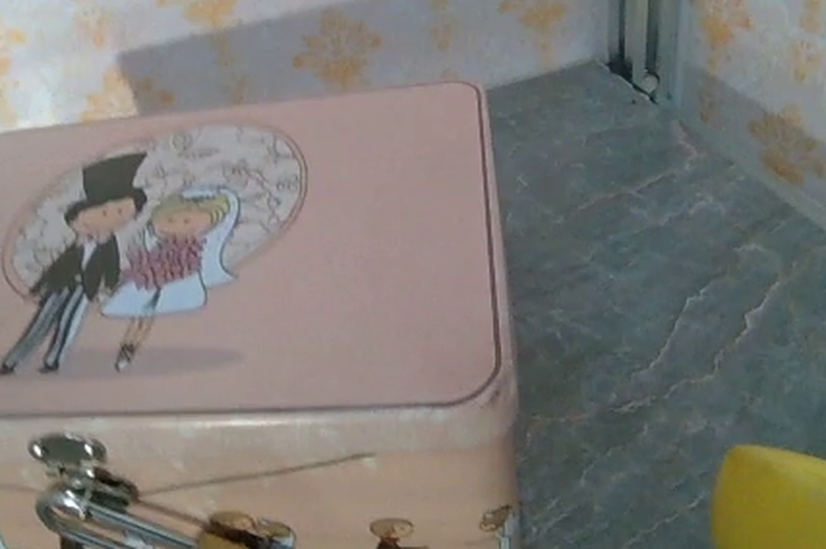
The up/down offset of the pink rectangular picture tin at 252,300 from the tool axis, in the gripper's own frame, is 56 mm down.
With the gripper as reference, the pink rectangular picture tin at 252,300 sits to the left.
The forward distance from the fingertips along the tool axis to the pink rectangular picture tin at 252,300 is 125 mm.
